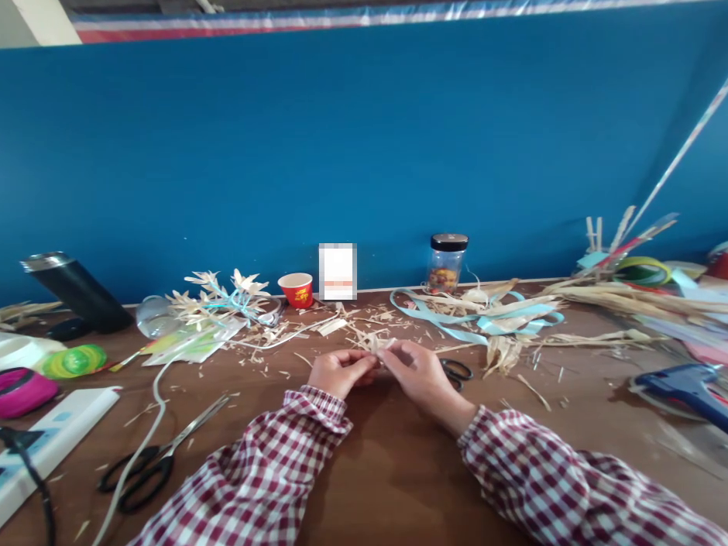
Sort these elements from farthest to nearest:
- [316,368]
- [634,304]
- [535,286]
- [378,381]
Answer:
[535,286]
[634,304]
[378,381]
[316,368]

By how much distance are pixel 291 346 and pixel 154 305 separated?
33.9 centimetres

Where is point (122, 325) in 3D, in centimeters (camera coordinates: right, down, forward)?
(-52.7, 15.1, 49.6)

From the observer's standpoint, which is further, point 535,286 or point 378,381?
point 535,286

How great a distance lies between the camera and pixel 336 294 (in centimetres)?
51.0

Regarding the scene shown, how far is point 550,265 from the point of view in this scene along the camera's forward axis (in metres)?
0.632

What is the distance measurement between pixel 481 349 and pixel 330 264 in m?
0.342

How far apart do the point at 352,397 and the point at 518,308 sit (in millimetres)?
374

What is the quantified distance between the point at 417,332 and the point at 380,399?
0.172m

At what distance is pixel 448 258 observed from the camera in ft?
1.675

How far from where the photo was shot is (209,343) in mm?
430

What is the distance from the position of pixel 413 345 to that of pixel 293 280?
0.311m

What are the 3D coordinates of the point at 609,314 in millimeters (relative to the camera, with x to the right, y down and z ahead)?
(483, 108, 511)

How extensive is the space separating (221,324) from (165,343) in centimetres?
11.1

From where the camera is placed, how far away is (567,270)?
62.8 centimetres

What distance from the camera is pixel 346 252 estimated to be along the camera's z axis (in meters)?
0.512

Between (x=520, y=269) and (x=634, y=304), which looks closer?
(x=634, y=304)

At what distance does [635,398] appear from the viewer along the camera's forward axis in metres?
0.343

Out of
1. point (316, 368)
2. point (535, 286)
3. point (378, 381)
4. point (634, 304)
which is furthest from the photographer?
point (535, 286)

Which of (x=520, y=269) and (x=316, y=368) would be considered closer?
(x=316, y=368)

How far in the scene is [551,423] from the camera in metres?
0.311

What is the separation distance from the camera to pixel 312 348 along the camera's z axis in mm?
427

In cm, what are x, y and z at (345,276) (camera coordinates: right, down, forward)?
(-4.1, 1.0, 51.3)
